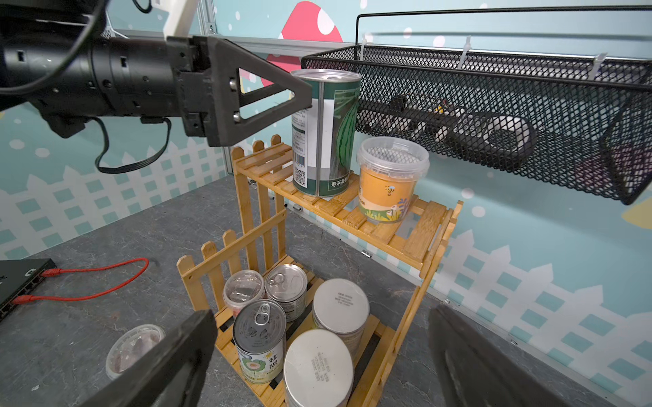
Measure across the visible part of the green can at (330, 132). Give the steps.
Actual size: about 6.7 cm
Edge pixels: (292, 132), (354, 132)
Size in pixels = 354 - 292 = 62 px
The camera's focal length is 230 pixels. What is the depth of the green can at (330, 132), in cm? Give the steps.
Distance from the camera = focal length * actual size / size in pixels = 230 * 6.7 / 62 = 24.9 cm
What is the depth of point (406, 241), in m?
0.227
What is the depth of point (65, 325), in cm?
41.0
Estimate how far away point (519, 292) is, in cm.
43.9
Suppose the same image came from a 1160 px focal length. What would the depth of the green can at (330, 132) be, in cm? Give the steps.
Distance from the camera = focal length * actual size / size in pixels = 1160 * 6.7 / 62 = 125.4 cm
